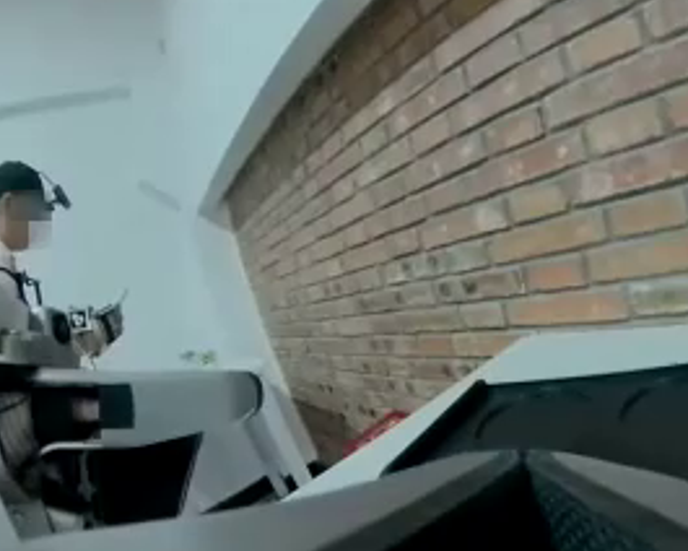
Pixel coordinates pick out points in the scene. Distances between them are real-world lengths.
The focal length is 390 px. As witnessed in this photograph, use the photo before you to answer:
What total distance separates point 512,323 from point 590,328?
0.512ft

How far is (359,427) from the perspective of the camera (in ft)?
4.57

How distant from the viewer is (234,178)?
169.5 centimetres

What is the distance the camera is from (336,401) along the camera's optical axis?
149.9cm

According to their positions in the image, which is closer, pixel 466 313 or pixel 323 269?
pixel 466 313

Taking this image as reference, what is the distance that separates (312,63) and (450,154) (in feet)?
1.49

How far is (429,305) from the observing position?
83.0cm

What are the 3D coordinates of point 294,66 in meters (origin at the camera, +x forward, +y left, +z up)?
(0.899, 0.141, 0.471)

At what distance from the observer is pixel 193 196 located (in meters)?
1.95

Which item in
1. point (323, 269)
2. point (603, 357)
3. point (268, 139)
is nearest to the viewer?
point (603, 357)

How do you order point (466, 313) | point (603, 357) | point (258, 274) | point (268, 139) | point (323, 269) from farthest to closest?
point (258, 274), point (268, 139), point (323, 269), point (466, 313), point (603, 357)

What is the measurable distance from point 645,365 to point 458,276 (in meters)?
0.42

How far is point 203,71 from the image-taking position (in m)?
1.41

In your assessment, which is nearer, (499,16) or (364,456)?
(364,456)

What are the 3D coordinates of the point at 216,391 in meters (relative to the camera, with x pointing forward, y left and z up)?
(0.210, 0.066, -0.057)

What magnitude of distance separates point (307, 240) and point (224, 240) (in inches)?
35.05

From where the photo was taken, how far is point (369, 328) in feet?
3.58

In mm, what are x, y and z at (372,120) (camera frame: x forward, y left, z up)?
(842, -46, 332)

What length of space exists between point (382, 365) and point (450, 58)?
30.95 inches

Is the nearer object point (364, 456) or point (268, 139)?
point (364, 456)

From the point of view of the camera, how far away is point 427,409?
19.66 inches

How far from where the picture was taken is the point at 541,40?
0.45m

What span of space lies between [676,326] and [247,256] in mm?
1778
